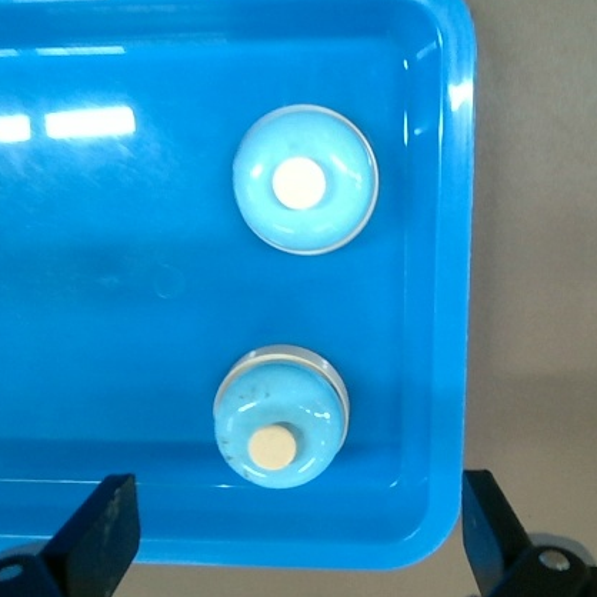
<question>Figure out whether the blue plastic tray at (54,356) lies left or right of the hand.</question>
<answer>Left</answer>
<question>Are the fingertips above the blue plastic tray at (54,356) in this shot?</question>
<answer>No</answer>
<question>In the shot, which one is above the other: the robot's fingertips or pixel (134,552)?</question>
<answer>The robot's fingertips</answer>
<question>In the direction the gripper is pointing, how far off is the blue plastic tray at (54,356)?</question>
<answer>11.4cm</answer>
